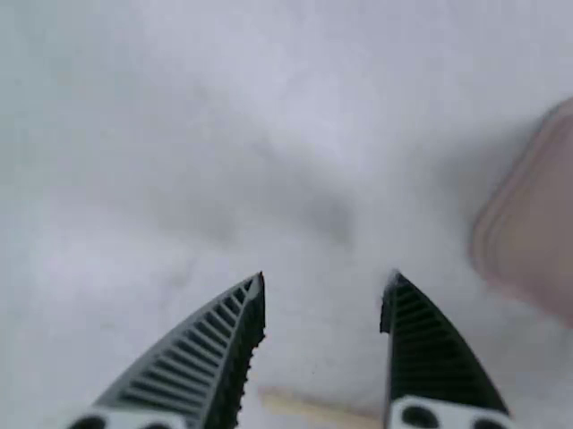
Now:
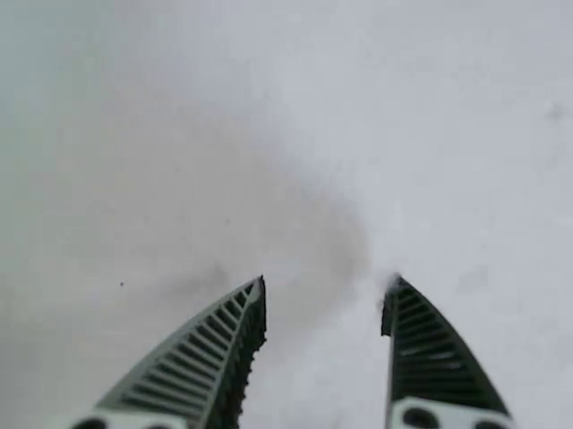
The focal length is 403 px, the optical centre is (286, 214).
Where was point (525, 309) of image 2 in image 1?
[366, 123]
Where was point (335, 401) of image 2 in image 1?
[192, 252]
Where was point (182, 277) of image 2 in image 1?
[6, 165]
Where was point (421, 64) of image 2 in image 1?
out of view
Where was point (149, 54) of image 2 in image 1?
out of view
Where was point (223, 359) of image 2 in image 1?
on the gripper
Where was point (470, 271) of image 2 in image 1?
[297, 95]
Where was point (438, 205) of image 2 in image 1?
[245, 29]
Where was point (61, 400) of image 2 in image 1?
out of view
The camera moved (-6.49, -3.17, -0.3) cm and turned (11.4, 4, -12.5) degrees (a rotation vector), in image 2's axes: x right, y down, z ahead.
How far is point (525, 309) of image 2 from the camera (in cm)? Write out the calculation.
Match in image 1: (366, 123)
Lens distortion: small
With the camera's turn undone = (366, 123) rotated by (-11.4, -4, 12.5) degrees = (345, 220)
Disparity in x = 345 − 525 = -180 px
Pixels from centre = 345 − 286 = 59 px
Depth = (focal length × move right − pixels from centre × move ahead) ÷ disparity = (403 × (-6.49) − 59 × (-0.3)) ÷ (-180) = (-2615.47 − (-17.7)) ÷ (-180) = -2597.77 ÷ (-180) = 14.4 cm
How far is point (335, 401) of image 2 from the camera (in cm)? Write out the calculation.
Match in image 1: (192, 252)
Lens distortion: small
With the camera's turn undone = (192, 252) rotated by (-11.4, -4, 12.5) degrees = (143, 310)
Disparity in x = 143 − 335 = -192 px
Pixels from centre = 143 − 286 = -143 px
Depth = (focal length × move right − pixels from centre × move ahead) ÷ disparity = (403 × (-6.49) − (-143) × (-0.3)) ÷ (-192) = (-2615.47 − 42.9) ÷ (-192) = -2658.37 ÷ (-192) = 13.8 cm
